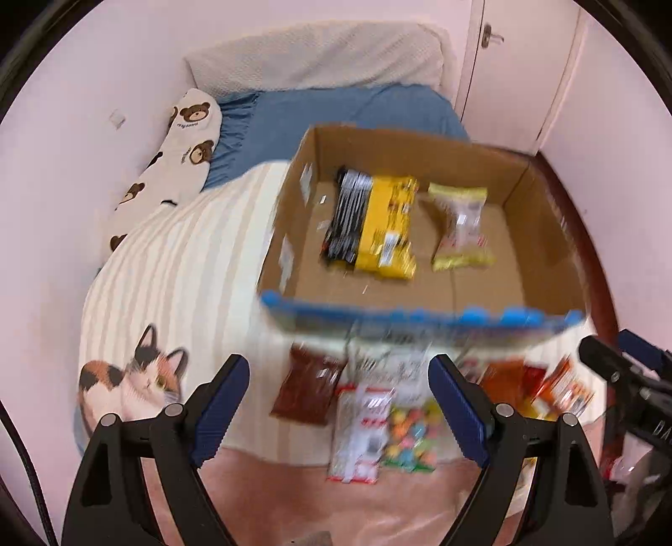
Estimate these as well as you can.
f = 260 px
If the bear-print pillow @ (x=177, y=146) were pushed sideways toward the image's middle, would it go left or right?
Right
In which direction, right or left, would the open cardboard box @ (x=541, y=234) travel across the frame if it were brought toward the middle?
Left
